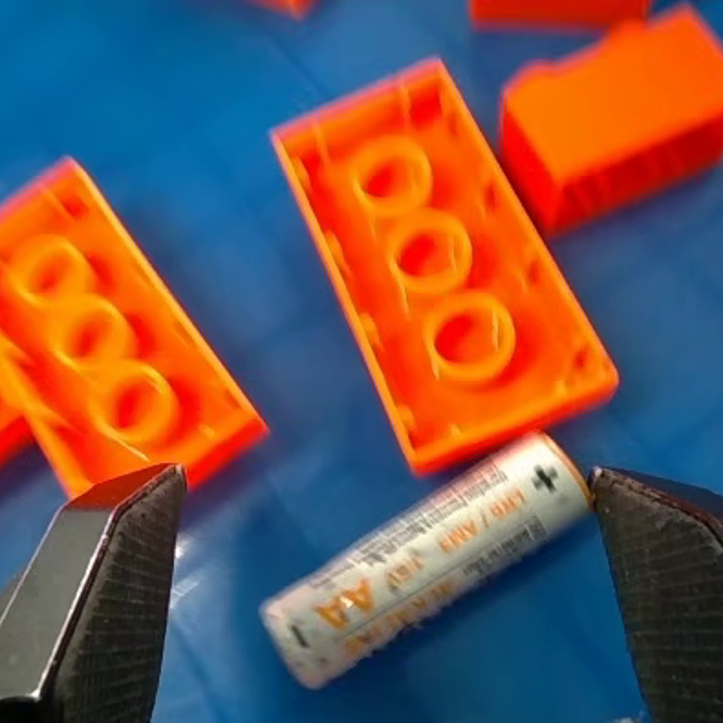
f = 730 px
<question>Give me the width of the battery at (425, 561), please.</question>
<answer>0.6in</answer>
